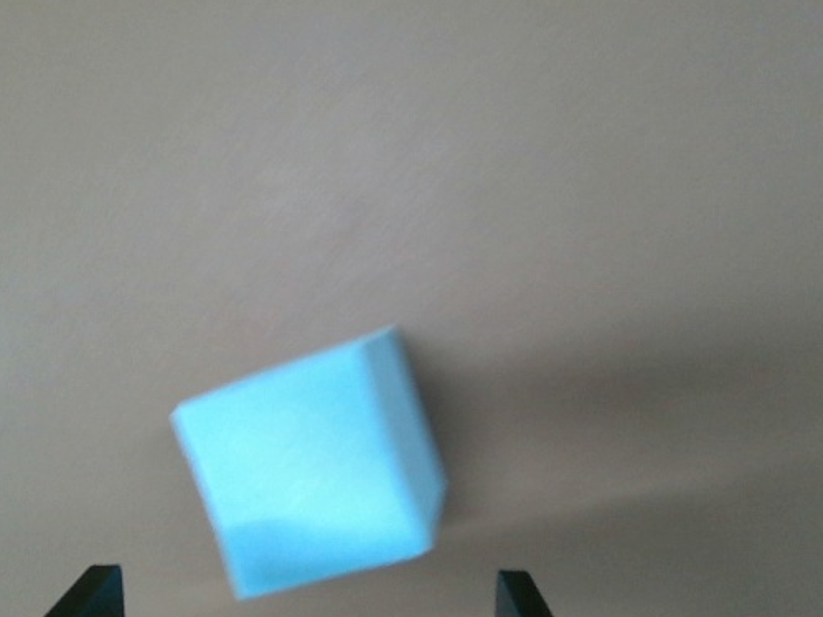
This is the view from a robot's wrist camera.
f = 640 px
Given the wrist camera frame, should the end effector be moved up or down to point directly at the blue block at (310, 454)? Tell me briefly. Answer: Looks like up.
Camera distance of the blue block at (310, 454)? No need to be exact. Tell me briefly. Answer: 171 millimeters, roughly.
